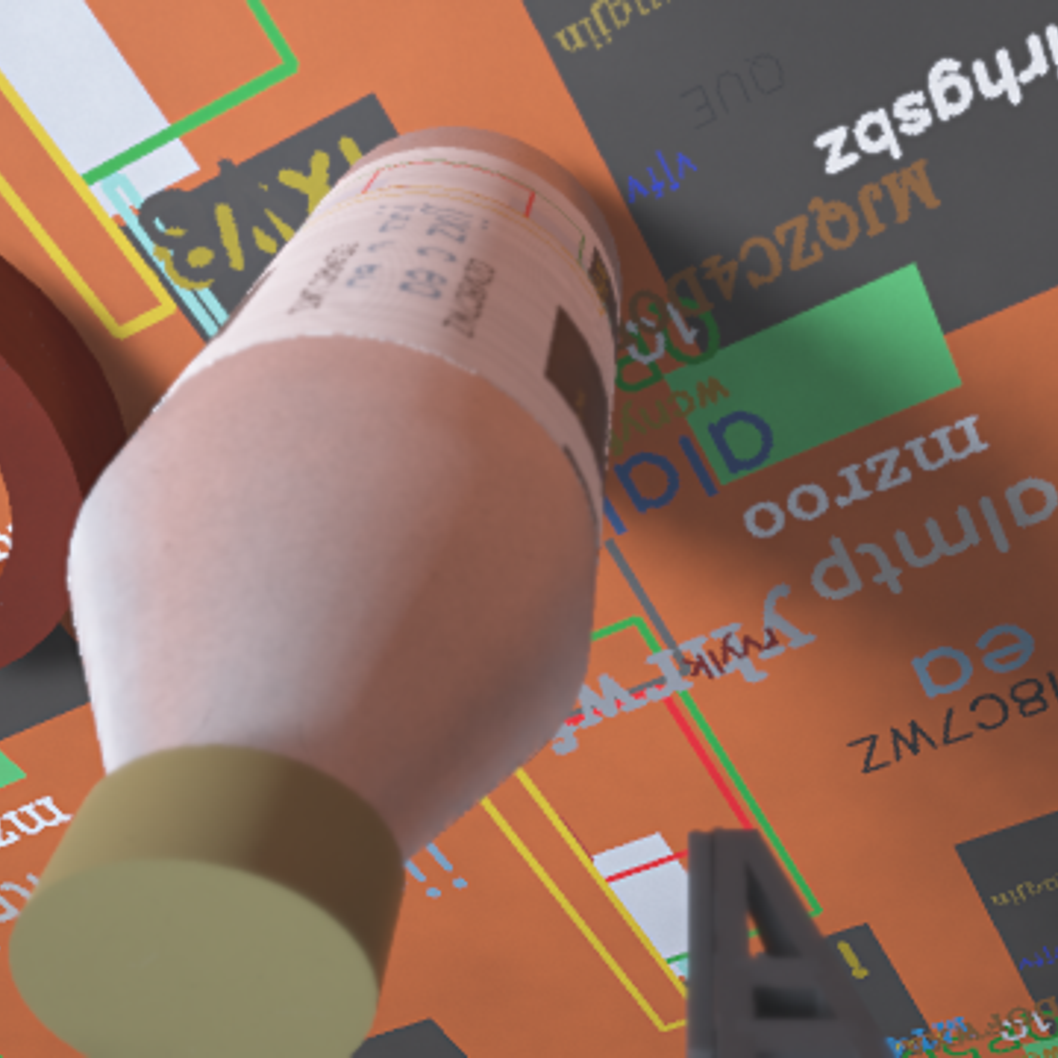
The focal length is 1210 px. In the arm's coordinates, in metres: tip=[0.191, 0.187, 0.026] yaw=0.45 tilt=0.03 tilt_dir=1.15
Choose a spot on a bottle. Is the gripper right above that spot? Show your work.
Bottle: pixel (330, 603)
Where the gripper would land: (371, 561)
Error right in the picture: about 0.006 m, after correcting for the viewing angle (in raw pixels, the point is left of the landing spot)
Error up in the picture: about 0.020 m, after correcting for the viewing angle (in raw pixels, the point is below the landing spot)
Picture right, in the arm's axes = (cos(yaw), sin(yaw)) = (cos(0.45), sin(0.45)) = (0.900, 0.435)
Picture up, in the arm's axes = (-sin(yaw), cos(yaw)) = (-0.435, 0.900)
Move = error right * picture right + error up * picture up = 0.006 * (0.900, 0.435) + 0.020 * (-0.435, 0.900) = (-0.003, 0.021) m
Goal = tip + move = (0.191, 0.187) + (-0.003, 0.021) = (0.188, 0.208) m
Distance to move = sqrt((-0.003)^2 + 0.021^2) = 0.021 m
Lined up (within 0.02 m)? 0.021 >= 0.02, so no
